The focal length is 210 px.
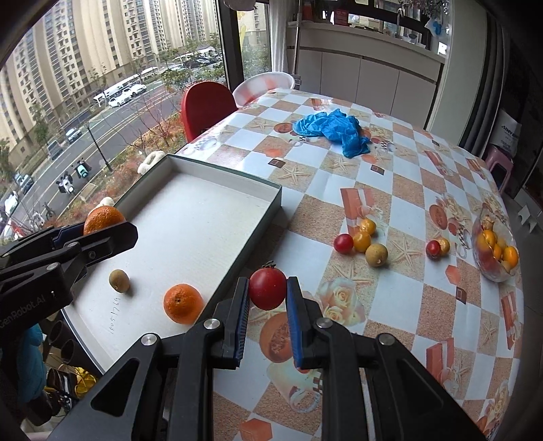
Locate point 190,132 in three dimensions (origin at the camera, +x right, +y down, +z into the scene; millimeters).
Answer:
(-350, -458, 834)

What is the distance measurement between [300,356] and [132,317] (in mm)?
209

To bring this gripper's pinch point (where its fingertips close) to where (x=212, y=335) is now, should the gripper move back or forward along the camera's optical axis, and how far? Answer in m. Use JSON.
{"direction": "back", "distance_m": 0.055}

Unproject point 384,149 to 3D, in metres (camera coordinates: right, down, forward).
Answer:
(0.245, -0.172, 0.359)

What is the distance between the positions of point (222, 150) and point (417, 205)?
35.4cm

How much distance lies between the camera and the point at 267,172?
31.8 cm

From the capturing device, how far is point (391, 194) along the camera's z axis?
0.925 feet

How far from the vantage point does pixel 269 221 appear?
0.823 ft

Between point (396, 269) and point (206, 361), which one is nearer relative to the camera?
point (206, 361)

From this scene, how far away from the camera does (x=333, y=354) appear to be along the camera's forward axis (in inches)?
2.43

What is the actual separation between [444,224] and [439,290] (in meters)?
0.124

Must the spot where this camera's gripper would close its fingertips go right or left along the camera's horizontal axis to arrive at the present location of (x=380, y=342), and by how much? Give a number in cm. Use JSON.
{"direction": "right", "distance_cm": 4.3}

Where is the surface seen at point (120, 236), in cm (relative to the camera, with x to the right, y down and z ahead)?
(-9.4, 0.3, 11.1)

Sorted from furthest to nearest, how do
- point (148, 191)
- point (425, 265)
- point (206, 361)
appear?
1. point (148, 191)
2. point (425, 265)
3. point (206, 361)

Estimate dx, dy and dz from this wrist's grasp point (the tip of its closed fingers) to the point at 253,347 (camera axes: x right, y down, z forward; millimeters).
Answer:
(-14, 74, 49)

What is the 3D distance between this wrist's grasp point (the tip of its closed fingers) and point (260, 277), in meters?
0.020

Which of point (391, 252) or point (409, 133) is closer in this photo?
point (391, 252)

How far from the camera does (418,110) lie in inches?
40.22

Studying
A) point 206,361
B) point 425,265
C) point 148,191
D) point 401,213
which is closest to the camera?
point 206,361

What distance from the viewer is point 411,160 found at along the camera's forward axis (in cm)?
33.8

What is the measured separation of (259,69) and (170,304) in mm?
1783

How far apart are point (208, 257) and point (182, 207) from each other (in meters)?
0.097

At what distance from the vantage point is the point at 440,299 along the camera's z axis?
18.2 centimetres

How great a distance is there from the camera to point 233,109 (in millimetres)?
955

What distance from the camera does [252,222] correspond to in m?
0.259

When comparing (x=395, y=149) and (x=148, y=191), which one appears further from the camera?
(x=395, y=149)

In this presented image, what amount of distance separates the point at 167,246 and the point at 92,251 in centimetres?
15.5
